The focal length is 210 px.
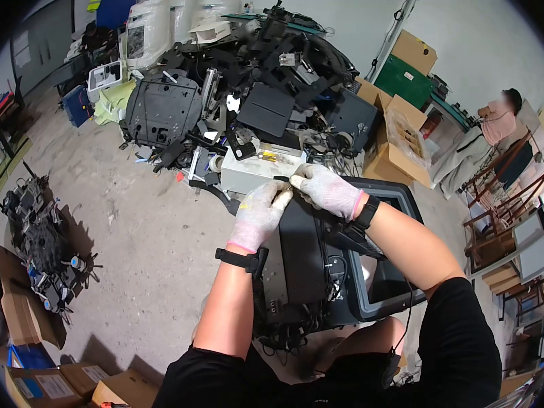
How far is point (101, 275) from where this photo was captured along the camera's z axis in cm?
76.3

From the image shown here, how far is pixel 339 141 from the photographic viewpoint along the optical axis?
4.617ft

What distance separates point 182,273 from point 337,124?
1455 mm

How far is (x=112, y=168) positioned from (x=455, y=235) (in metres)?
2.812

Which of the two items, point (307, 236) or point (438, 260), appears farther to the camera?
point (307, 236)

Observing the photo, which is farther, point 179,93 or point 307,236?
point 179,93

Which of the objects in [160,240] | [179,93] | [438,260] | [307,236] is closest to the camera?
[438,260]

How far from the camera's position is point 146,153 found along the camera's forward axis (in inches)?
46.95

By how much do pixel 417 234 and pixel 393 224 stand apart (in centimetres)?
4.6

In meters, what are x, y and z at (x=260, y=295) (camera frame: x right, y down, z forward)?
(-0.042, 0.320, 0.684)

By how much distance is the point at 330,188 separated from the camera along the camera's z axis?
33.2 centimetres

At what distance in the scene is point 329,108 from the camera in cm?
146.8

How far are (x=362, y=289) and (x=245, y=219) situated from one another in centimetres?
30.5

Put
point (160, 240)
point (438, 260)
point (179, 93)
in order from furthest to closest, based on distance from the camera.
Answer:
point (179, 93), point (160, 240), point (438, 260)

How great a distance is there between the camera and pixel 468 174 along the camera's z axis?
4.380ft

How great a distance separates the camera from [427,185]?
1022 millimetres

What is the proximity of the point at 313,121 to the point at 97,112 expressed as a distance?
6.364 ft

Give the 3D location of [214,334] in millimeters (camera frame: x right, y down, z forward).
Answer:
(-96, 215, 288)

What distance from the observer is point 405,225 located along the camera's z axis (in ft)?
0.949

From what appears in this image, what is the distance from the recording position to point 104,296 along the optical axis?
2.319 ft

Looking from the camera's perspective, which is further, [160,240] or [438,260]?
[160,240]

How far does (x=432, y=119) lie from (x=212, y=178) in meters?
2.143

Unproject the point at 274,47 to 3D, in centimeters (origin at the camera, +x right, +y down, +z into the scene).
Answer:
(1.3, -99.7, 105.3)
